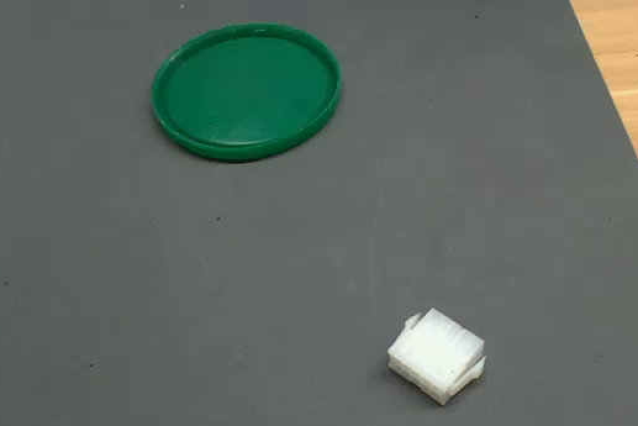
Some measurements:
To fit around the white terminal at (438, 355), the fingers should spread 2.8cm.
